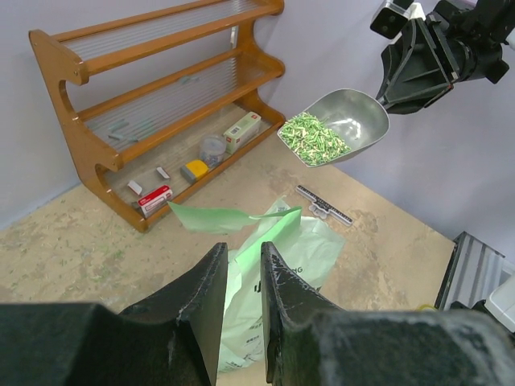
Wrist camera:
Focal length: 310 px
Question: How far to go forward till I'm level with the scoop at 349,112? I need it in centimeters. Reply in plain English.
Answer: To be level with the scoop at 349,112, the gripper must still advance 24.8 centimeters.

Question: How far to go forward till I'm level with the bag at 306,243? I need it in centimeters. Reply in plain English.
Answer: To be level with the bag at 306,243, the gripper must still advance 12.7 centimeters.

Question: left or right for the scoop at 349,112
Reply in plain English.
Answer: The scoop at 349,112 lies to the gripper's right.

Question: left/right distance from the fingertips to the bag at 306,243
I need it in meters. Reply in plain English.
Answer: The left/right displacement of the bag at 306,243 relative to the tool tip is 0.063 meters right.

